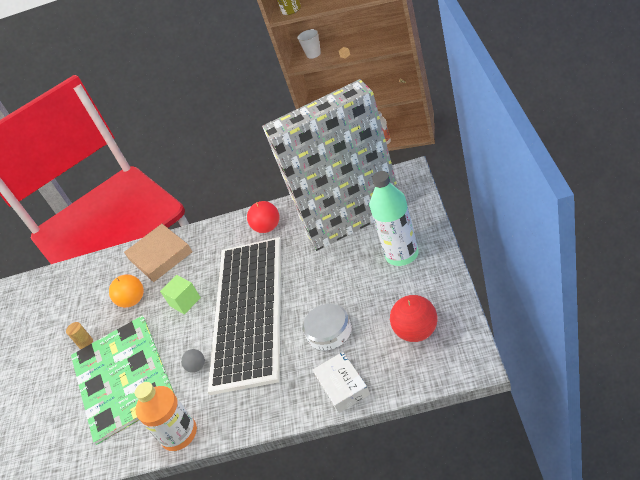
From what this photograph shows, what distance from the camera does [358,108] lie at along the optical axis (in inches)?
49.49

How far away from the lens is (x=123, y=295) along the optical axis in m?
1.42

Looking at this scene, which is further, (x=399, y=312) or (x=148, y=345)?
(x=148, y=345)

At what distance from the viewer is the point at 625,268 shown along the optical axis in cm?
219.0

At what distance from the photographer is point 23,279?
162.7 cm

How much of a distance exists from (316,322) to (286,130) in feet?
1.14

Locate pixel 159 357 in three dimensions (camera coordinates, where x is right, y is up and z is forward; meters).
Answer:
(-0.307, -0.225, 1.327)

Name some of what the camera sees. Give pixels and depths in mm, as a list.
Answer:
- bottle [393,221]: 1251 mm
- keyboard [247,318]: 1322 mm

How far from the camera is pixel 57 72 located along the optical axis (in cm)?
441.2

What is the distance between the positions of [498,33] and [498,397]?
2.00m

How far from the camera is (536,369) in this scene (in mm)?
1385

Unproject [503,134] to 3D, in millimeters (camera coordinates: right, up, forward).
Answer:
(277, 159, 1049)

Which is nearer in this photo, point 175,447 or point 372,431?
point 175,447

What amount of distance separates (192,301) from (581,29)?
2.53m

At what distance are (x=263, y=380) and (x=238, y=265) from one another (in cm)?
30.0

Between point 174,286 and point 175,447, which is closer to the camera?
point 175,447

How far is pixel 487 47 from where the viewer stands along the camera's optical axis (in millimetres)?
3277

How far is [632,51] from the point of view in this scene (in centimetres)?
295.4
